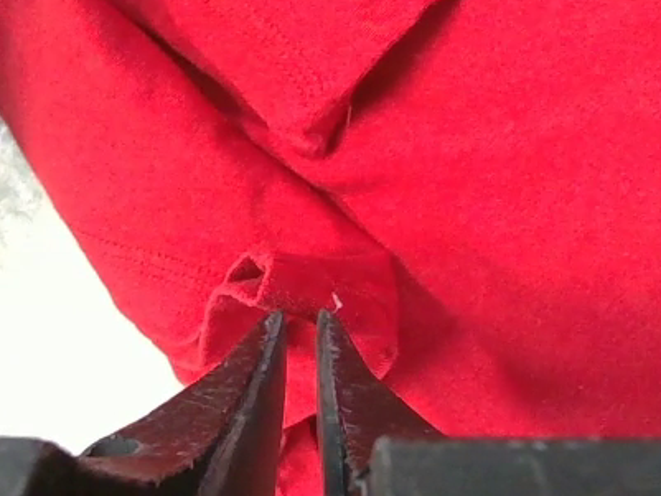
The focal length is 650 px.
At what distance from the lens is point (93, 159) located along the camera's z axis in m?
0.202

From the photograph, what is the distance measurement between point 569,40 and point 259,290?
0.092 metres

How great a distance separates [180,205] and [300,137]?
43 millimetres

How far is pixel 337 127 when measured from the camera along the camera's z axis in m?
0.180

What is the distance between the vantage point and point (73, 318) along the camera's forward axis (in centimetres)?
26.8

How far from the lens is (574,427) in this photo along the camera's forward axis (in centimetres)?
17.3

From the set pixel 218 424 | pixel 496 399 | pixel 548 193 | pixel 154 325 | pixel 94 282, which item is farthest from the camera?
pixel 94 282

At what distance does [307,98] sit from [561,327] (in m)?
0.091

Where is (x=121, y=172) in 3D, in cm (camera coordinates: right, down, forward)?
(-6.5, -2.3, 19.9)

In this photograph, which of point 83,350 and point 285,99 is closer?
point 285,99

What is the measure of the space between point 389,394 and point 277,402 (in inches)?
1.71

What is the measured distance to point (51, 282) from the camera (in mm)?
269

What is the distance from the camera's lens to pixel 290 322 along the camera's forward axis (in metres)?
0.163

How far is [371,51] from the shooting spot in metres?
0.164

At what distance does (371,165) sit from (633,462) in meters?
0.150

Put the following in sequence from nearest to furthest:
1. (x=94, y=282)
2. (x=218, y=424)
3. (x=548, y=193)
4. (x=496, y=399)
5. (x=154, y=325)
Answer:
(x=218, y=424), (x=548, y=193), (x=496, y=399), (x=154, y=325), (x=94, y=282)

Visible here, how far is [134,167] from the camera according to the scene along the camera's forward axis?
0.647ft

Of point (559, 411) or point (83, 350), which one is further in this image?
point (83, 350)

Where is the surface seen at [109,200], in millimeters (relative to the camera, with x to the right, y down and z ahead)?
(-70, -15, 205)

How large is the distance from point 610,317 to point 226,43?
13.0 centimetres

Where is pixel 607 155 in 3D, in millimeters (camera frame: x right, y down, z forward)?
(64, -21, 151)

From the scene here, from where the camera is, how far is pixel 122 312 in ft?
0.724

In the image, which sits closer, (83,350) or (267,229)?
(267,229)
